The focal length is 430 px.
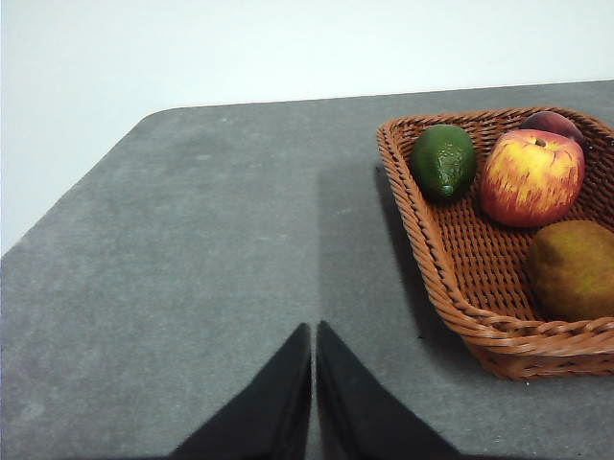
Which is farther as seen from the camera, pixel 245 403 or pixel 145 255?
pixel 145 255

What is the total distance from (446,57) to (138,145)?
0.470m

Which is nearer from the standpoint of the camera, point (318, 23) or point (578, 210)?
point (578, 210)

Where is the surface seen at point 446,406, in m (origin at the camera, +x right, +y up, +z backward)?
(0.070, -0.093, -0.230)

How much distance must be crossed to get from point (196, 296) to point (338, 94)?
1.573ft

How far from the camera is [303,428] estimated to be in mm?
105

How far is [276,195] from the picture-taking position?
43.7cm

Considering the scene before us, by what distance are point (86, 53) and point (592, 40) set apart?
30.10 inches

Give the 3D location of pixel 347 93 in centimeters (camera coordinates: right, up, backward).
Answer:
(5.3, 21.9, -69.6)

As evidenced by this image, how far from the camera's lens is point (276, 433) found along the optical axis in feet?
0.240

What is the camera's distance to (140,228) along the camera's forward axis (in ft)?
1.307

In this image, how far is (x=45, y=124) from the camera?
71.1cm

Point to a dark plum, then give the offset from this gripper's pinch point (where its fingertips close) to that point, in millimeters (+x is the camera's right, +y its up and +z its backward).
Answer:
(555, 121), offset (200, 121, -241)

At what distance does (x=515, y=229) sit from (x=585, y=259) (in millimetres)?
102

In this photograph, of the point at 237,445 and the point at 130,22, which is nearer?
the point at 237,445

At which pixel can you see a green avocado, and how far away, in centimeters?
(443, 159), 35.6 centimeters

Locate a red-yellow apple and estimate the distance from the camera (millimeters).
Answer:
(532, 176), 303 millimeters

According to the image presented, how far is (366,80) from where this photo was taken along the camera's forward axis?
685mm

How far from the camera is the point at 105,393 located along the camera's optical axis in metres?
0.251

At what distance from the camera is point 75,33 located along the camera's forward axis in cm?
64.0
